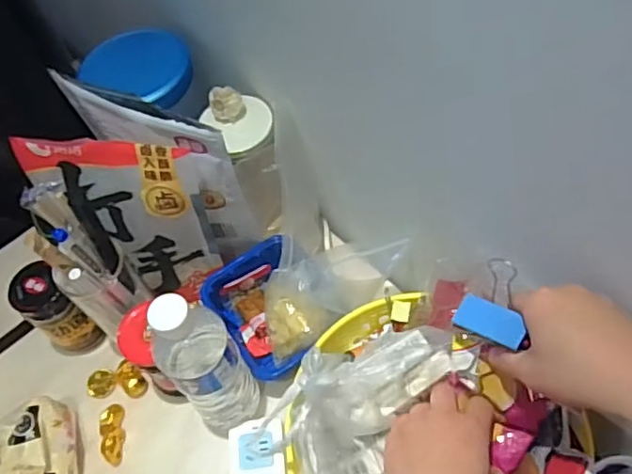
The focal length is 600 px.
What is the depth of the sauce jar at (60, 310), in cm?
67.8
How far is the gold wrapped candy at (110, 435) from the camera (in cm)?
64.6
